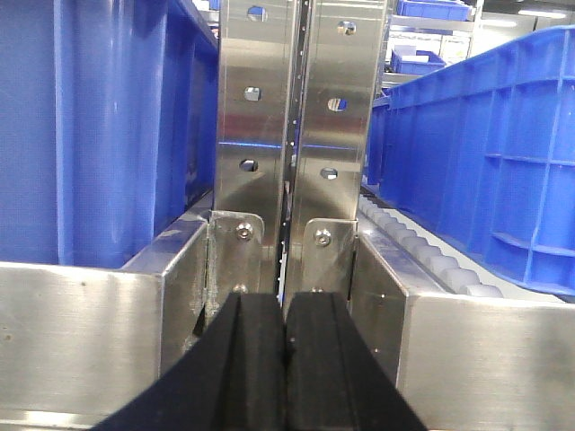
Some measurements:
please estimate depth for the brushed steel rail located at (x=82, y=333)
0.199 m
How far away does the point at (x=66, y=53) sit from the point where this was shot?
0.222 m
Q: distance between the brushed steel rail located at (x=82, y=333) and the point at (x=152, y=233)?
0.096 m
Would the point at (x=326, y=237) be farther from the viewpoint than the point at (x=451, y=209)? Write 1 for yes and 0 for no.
0
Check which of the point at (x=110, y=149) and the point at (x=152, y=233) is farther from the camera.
the point at (x=152, y=233)
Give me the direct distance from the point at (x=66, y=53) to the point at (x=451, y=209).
0.316 m
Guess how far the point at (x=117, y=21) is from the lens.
0.233 m
